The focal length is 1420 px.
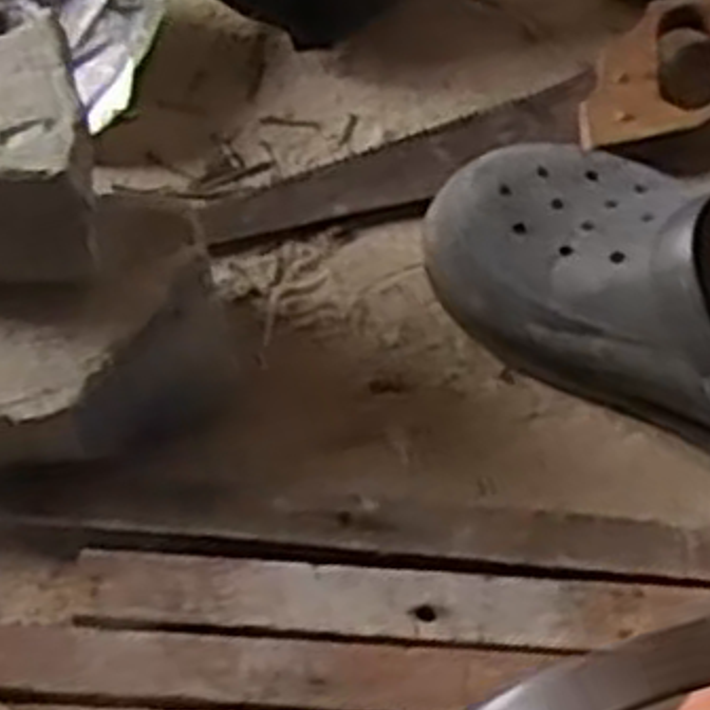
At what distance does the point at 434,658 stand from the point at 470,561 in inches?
1.77

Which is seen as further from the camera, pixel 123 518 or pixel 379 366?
pixel 379 366

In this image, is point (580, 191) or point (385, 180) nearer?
point (580, 191)

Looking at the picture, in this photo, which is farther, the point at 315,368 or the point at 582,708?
the point at 315,368

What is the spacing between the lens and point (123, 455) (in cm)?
65.5

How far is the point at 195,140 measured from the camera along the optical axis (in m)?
0.784

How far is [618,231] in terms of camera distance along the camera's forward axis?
649mm

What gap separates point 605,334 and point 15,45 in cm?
29.3

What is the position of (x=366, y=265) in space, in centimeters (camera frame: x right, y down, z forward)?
(0.6, -4.6, 73.2)

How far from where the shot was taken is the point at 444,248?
0.672 metres

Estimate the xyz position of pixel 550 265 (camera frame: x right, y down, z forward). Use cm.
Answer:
(8.9, -4.1, 64.6)

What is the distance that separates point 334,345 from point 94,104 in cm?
20.9

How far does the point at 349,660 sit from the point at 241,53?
387 mm

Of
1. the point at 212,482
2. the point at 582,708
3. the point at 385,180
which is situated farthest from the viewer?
the point at 385,180

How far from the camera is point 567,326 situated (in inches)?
25.16

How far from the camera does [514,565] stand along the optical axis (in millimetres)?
608

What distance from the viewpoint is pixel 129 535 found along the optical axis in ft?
2.043

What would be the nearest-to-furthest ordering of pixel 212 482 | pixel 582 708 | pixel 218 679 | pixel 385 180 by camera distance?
1. pixel 582 708
2. pixel 218 679
3. pixel 212 482
4. pixel 385 180

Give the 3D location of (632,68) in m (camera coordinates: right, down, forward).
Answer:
(0.151, -0.156, 0.766)

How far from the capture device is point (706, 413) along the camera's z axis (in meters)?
0.621

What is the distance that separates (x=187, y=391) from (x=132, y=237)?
7.5 cm

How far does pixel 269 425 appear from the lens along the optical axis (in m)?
0.668

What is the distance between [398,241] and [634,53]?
176 mm
